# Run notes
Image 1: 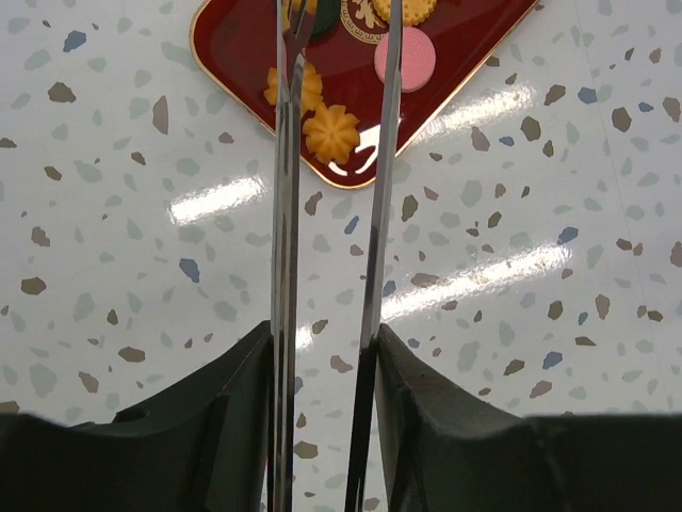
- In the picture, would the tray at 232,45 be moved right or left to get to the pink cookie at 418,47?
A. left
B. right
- B
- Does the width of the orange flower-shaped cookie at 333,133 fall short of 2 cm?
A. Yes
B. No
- B
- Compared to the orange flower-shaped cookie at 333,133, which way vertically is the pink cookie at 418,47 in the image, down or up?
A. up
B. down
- A
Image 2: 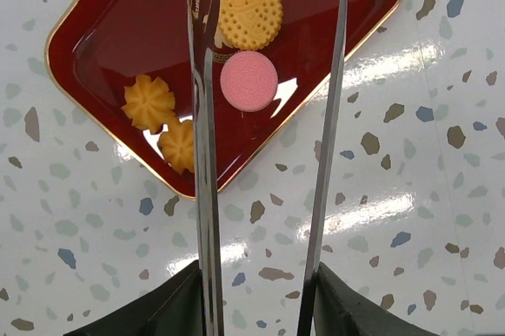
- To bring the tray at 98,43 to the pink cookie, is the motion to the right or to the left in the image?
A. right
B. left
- A
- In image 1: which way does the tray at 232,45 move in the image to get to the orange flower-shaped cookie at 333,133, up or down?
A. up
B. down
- B
